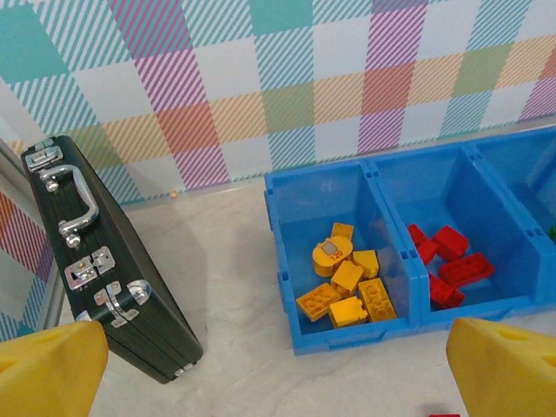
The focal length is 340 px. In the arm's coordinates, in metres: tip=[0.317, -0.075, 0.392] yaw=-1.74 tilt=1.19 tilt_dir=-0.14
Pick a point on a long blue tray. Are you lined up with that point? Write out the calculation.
Long blue tray: at (347, 326)
Going straight down, the gripper lands: below the picture
Offset right in the picture ≈ 0.067 m
Offset up in the picture ≈ 0.147 m
Picture right, in the arm's axes = (cos(yaw), sin(yaw)) = (cos(-1.74), sin(-1.74)) = (-0.168, -0.986)
Picture up, in the arm's axes = (-sin(yaw), cos(yaw)) = (0.986, -0.168)
Move = offset right × picture right + offset up × picture up = 0.067 × (-0.168, -0.986) + 0.147 × (0.986, -0.168) = (0.134, -0.091) m
New position = tip + move = (0.317, -0.075) + (0.134, -0.091) = (0.451, -0.166) m
Distance to move = √(0.134² + (-0.091)²) = 0.162 m
Lined up (within 0.02 m)? 0.162 ≥ 0.02, so no
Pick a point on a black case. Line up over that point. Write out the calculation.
Black case: at (105, 261)
Going straight down, the gripper lands: below the picture
Offset right in the picture ≈ -0.165 m
Offset up in the picture ≈ 0.135 m
Picture right, in the arm's axes = (cos(yaw), sin(yaw)) = (cos(-1.74), sin(-1.74)) = (-0.168, -0.986)
Picture up, in the arm's axes = (-sin(yaw), cos(yaw)) = (0.986, -0.168)
Move = offset right × picture right + offset up × picture up = -0.165 × (-0.168, -0.986) + 0.135 × (0.986, -0.168) = (0.161, 0.140) m
New position = tip + move = (0.317, -0.075) + (0.161, 0.140) = (0.478, 0.065) m
Distance to move = √(0.161² + 0.140²) = 0.213 m
Lined up already (within 0.02 m)? 0.213 ≥ 0.02, so no
